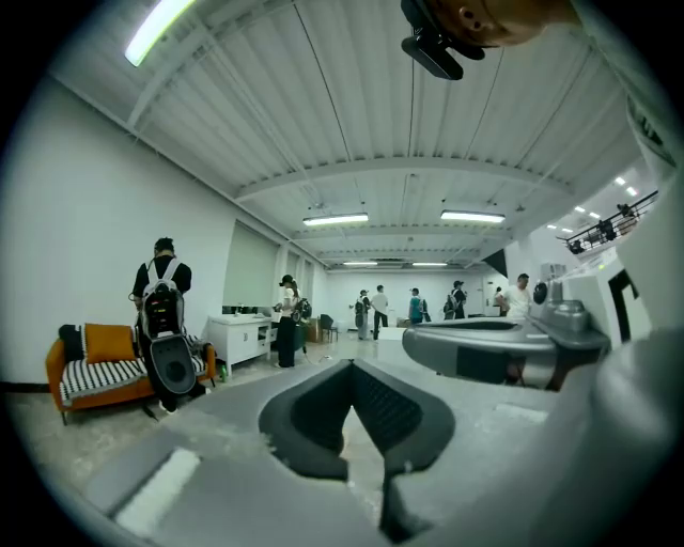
Quick sanity check: point (324,206) more than 4.1 m out from the camera? True or false?
False.

When you look at this photo, can you tell me which of the two, point (464,278) or point (395,186), is positioned farther away from the camera that took it?
Point (464,278).

Tell me whether point (304,229) is closer to the camera than point (220,293). True or false?
False.

